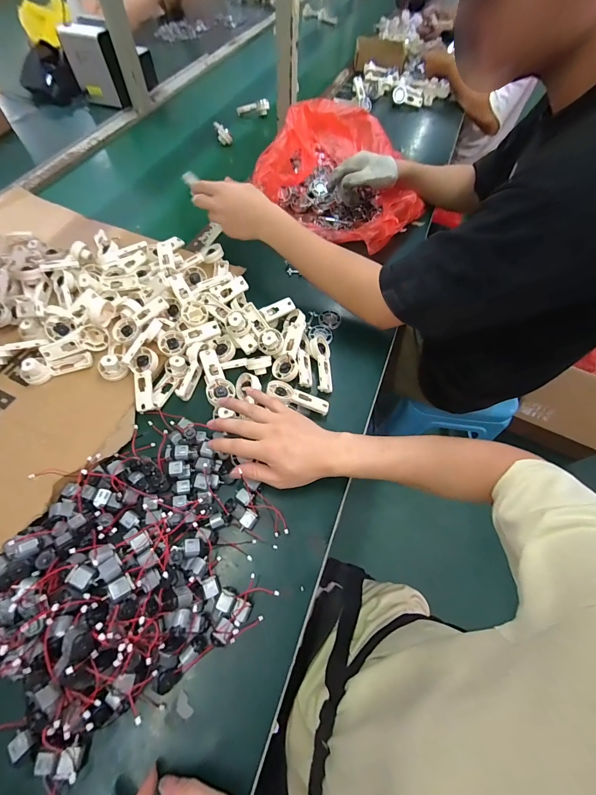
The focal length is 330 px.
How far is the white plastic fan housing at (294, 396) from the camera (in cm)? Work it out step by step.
Edges: (267, 385), (327, 413)
Real size ≈ 9.8 cm
Apparent size = √((327 − 267)² + (413 − 385)²) = 66 px
Depth = focal length × real size ÷ apparent size = 330 × 9.8 ÷ 66 = 49.0 cm
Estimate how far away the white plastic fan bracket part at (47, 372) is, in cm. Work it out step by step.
Edges: (18, 372), (92, 365)
Real size ≈ 10.9 cm
Apparent size = √((92 − 18)² + (372 − 365)²) = 74 px
Depth = focal length × real size ÷ apparent size = 330 × 10.9 ÷ 74 = 48.6 cm
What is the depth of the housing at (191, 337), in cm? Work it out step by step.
Edges: (158, 347), (219, 326)
Real size ≈ 10.1 cm
Apparent size = √((219 − 158)² + (347 − 326)²) = 65 px
Depth = focal length × real size ÷ apparent size = 330 × 10.1 ÷ 65 = 51.3 cm
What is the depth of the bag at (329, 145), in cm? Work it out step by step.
Edges: (287, 113), (423, 214)
Real size ≈ 35.5 cm
Apparent size = √((423 − 287)² + (214 − 113)²) = 169 px
Depth = focal length × real size ÷ apparent size = 330 × 35.5 ÷ 169 = 69.3 cm
